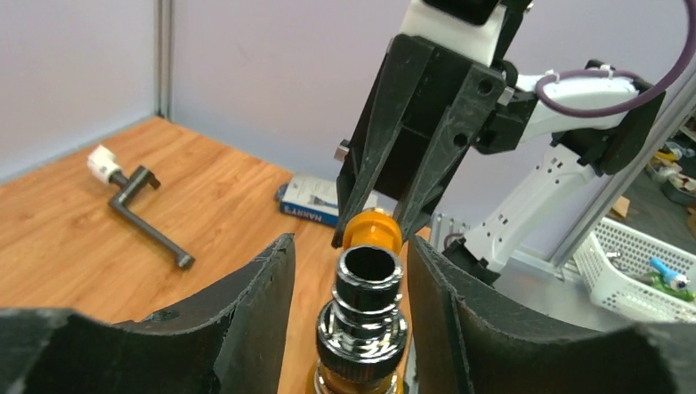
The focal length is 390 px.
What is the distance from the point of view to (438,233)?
2.800 ft

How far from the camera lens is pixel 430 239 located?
824 mm

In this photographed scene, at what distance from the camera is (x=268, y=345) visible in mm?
100

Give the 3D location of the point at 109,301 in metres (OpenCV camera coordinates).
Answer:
(-0.318, 0.139, 0.515)

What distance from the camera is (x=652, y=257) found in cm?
91.2

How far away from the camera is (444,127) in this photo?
210 millimetres

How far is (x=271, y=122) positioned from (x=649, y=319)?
91.5cm

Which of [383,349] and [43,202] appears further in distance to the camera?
[43,202]

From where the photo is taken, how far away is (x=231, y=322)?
0.070 meters

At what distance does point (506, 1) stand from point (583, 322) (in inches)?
29.30

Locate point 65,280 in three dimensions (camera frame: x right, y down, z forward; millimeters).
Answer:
(-382, 113, 521)

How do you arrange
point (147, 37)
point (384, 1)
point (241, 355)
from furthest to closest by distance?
point (147, 37) → point (384, 1) → point (241, 355)

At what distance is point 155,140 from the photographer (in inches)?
33.25

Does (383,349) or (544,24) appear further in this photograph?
(544,24)

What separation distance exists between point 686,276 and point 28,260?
128.5 centimetres

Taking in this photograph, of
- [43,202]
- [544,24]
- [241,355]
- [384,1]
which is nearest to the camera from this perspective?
[241,355]

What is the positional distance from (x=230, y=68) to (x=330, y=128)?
267mm

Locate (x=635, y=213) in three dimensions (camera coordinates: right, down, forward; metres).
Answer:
(2.692, 0.158, 3.516)

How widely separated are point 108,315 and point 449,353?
0.545 metres

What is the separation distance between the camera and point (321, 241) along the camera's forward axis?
728mm

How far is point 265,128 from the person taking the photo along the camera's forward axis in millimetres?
933

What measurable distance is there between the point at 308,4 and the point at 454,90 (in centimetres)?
64.7

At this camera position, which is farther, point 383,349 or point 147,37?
point 147,37
